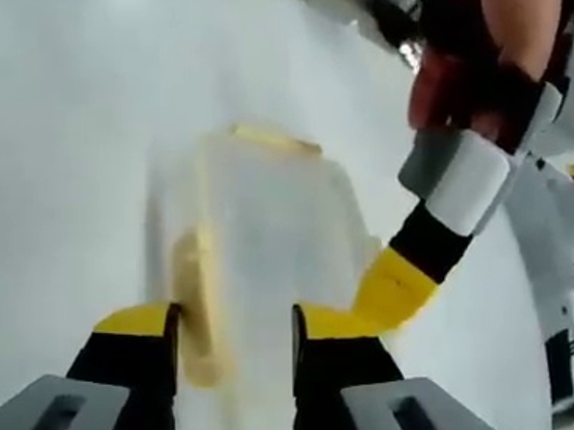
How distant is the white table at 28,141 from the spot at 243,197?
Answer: roughly 15.6cm
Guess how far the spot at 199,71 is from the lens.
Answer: roughly 27.7cm
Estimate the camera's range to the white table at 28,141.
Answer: roughly 15.4cm
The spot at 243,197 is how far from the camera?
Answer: roughly 24.5cm
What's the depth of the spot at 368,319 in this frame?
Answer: roughly 12.8cm
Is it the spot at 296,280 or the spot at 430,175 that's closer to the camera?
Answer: the spot at 430,175
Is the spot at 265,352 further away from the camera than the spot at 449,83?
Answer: yes
